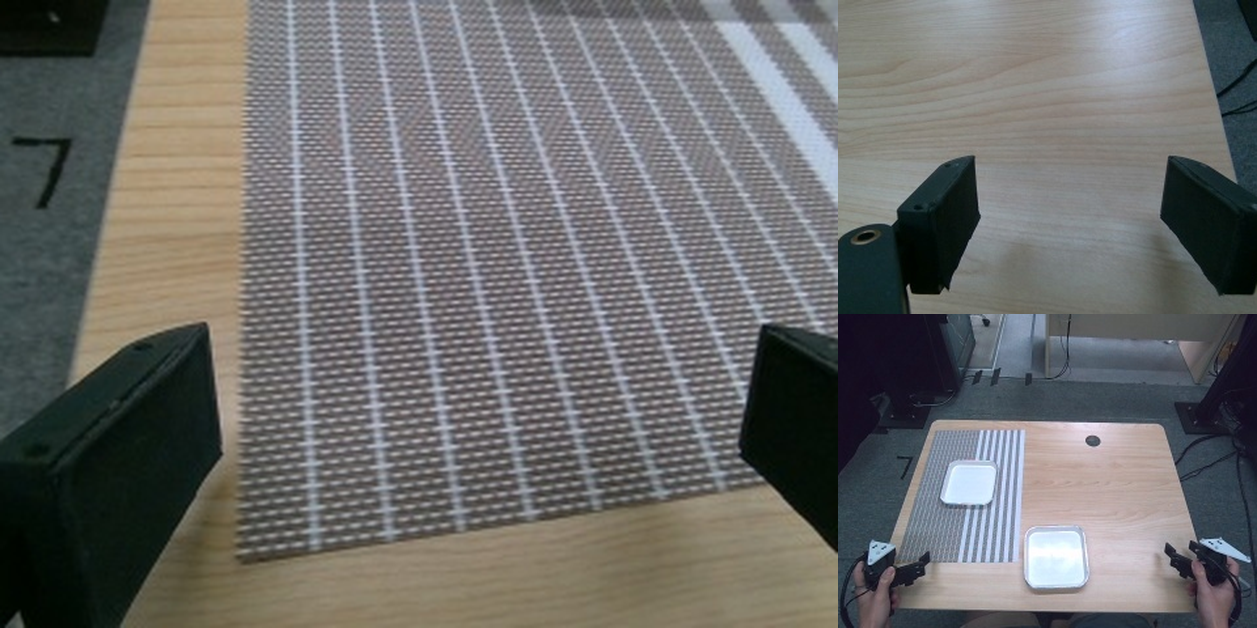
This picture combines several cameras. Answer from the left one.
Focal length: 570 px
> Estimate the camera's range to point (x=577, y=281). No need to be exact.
13 cm
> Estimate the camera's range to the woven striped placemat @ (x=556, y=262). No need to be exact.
13 cm
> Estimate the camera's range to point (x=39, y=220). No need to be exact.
100 cm
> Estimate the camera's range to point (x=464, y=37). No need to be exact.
17 cm
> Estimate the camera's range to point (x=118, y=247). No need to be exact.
13 cm
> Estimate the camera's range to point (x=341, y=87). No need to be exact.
16 cm
